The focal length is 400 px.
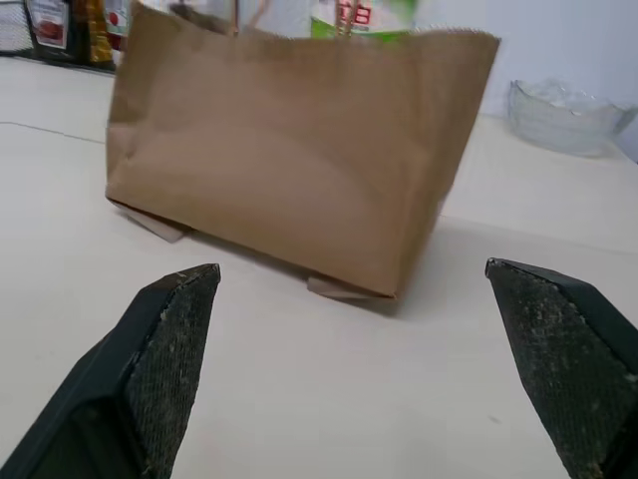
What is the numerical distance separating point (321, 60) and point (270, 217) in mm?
95

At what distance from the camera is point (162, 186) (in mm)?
262

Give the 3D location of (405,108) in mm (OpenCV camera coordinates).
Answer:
(47, -67, 201)

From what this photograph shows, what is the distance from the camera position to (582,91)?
62.8 centimetres

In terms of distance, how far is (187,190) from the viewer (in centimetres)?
25.6

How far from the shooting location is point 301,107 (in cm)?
22.9

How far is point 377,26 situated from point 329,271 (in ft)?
1.501

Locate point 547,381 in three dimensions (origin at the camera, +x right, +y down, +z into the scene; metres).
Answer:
(0.046, 0.028, 0.076)

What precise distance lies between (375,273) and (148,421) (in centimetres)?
17.2

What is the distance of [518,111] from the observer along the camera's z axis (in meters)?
0.563

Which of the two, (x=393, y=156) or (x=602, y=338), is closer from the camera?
(x=602, y=338)

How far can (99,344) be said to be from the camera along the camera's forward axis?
0.213 feet

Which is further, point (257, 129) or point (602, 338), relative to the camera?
point (257, 129)

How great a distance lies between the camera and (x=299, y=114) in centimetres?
23.0

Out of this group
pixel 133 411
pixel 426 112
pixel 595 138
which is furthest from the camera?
pixel 595 138

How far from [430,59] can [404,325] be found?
5.60 inches

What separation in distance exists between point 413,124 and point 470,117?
33mm

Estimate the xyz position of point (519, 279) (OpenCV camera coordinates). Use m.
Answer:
(0.046, 0.009, 0.087)

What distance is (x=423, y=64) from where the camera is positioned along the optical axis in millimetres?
192

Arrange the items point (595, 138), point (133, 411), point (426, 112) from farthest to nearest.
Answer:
point (595, 138), point (426, 112), point (133, 411)

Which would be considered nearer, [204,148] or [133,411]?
[133,411]

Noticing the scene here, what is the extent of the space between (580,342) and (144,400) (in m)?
0.074

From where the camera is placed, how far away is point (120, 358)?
6.1cm
